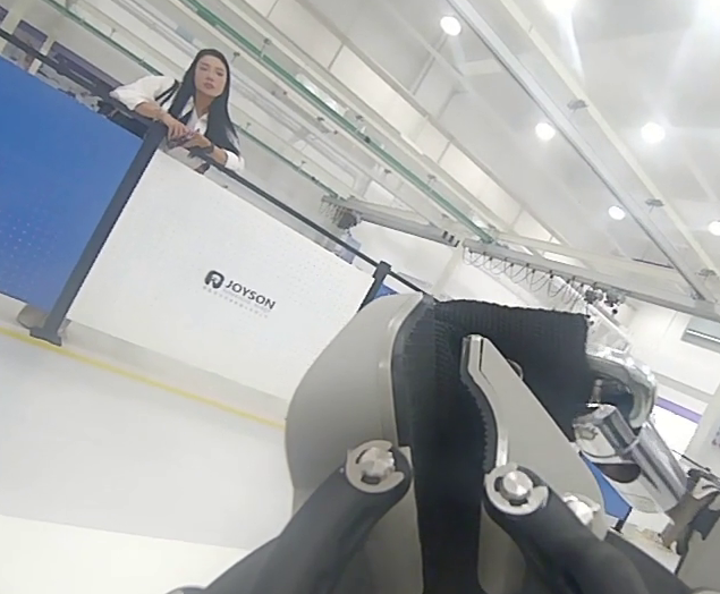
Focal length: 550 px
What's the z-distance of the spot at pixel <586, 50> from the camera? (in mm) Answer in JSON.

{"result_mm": 5104}

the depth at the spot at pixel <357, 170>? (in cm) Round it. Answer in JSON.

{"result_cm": 871}

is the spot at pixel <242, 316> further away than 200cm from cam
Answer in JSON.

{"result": true}

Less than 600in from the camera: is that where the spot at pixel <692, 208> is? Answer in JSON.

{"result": true}

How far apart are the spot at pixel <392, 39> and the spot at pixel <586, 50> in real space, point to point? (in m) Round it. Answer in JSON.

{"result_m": 2.56}

